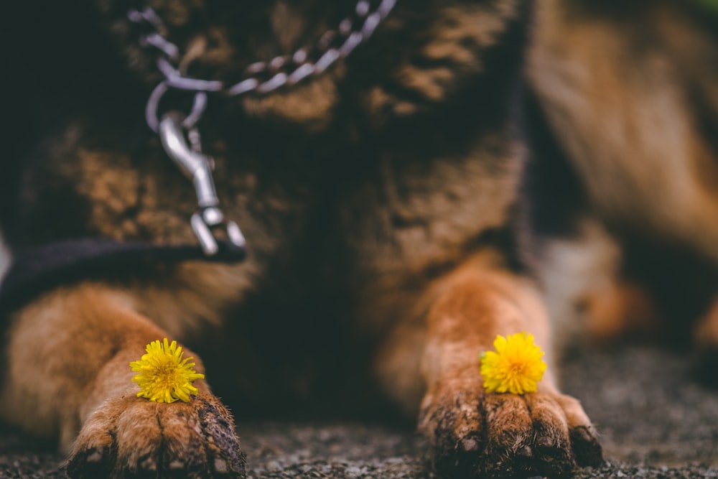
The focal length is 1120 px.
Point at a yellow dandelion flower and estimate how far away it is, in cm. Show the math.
Location: (164, 373)
Endpoints: (142, 356), (195, 393)
Apparent size = √((195 - 142)² + (393 - 356)²) = 65 px
Physical size ≈ 2.9 cm
Depth = focal length · physical size / apparent size = 1120 · 2.9 / 65 = 50.0 cm
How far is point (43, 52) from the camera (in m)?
0.647
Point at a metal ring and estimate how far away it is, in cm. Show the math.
Location: (155, 105)
Endpoints: (149, 127), (161, 81)
Apparent size = √((161 - 149)² + (127 - 81)²) = 48 px
Physical size ≈ 2.6 cm
Depth = focal length · physical size / apparent size = 1120 · 2.6 / 48 = 60.7 cm
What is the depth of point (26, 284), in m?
0.603
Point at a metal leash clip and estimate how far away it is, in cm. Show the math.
Location: (199, 182)
Endpoints: (169, 113), (230, 245)
Apparent size = √((230 - 169)² + (245 - 113)²) = 145 px
Physical size ≈ 7.7 cm
Depth = focal length · physical size / apparent size = 1120 · 7.7 / 145 = 59.5 cm
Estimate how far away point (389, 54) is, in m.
0.665
